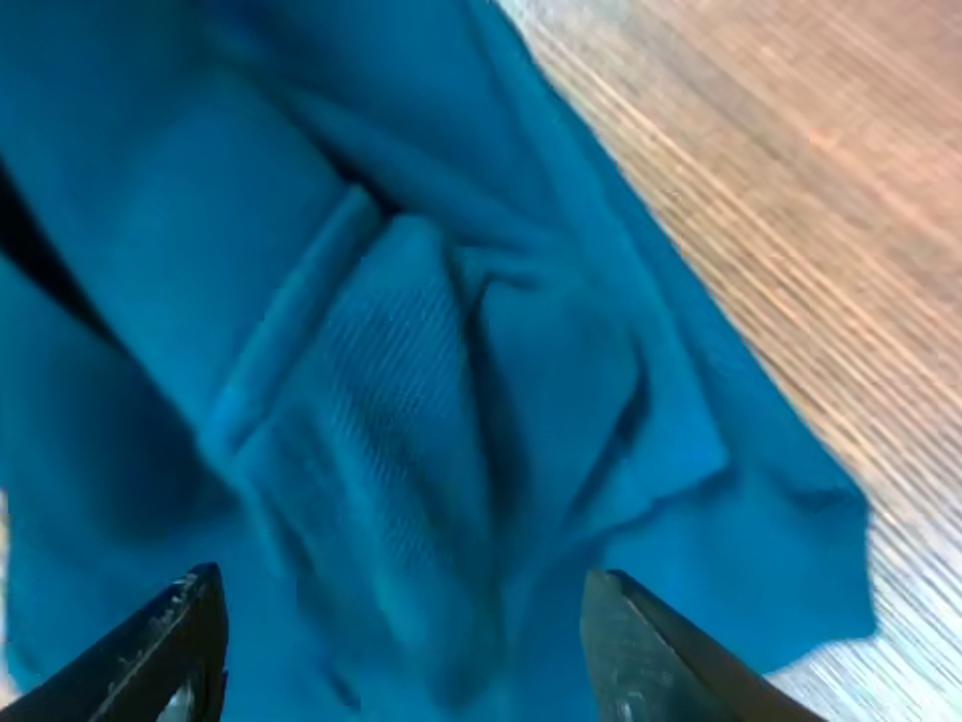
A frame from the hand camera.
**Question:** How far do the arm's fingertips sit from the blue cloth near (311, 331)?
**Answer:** 83 millimeters

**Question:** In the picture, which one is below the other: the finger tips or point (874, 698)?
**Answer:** point (874, 698)

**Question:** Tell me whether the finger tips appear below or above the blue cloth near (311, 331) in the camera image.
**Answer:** below

